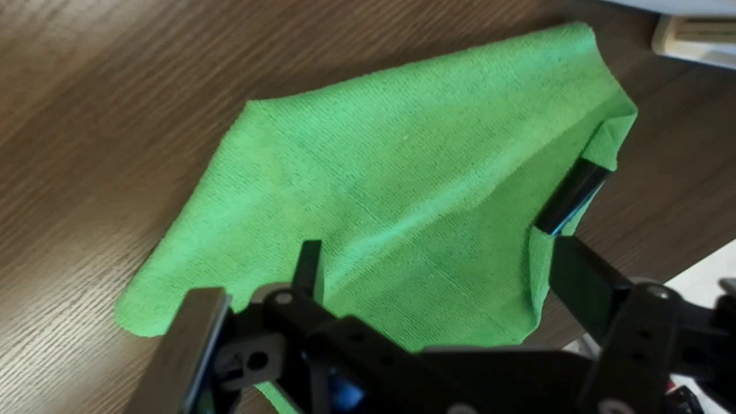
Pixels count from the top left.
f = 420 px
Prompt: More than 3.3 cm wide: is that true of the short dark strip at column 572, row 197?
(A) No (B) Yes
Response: A

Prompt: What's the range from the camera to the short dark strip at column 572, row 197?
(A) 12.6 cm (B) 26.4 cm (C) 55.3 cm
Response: B

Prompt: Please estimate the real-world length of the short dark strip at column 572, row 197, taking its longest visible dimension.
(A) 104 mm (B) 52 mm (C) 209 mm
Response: B

